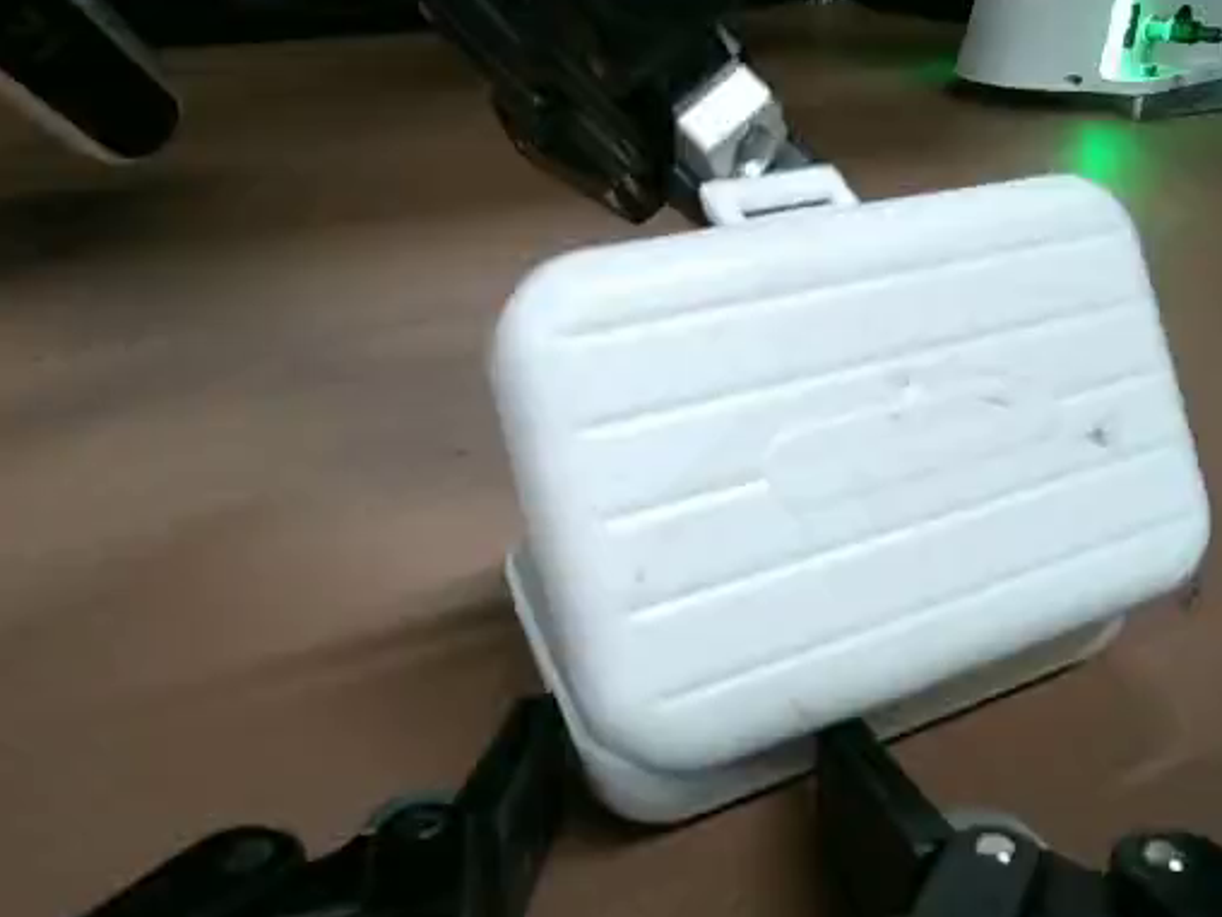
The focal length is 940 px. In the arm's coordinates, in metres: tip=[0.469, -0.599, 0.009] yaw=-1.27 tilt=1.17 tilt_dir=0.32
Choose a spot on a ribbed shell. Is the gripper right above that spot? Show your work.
Ribbed shell: pixel (855, 487)
Spot straight below the gripper: (700, 744)
Offset right in the image ≈ 0.024 m
Offset up in the image ≈ 0.000 m
Image right, in the arm's axes = (cos(yaw), sin(yaw)) = (cos(-1.27), sin(-1.27)) = (0.296, -0.955)
Image up, in the arm's axes = (-sin(yaw), cos(yaw)) = (0.955, 0.296)
Move = offset right * image right + offset up * image up = 0.024 * (0.296, -0.955) + 0.000 * (0.955, 0.296) = (0.007, -0.023) m
Goal = tip + move = (0.469, -0.599) + (0.007, -0.023) = (0.476, -0.622) m
Length of the move = sqrt(0.007^2 + (-0.023)^2) = 0.024 m
Lined up (within 0.02 m)? 0.024 >= 0.02, so no
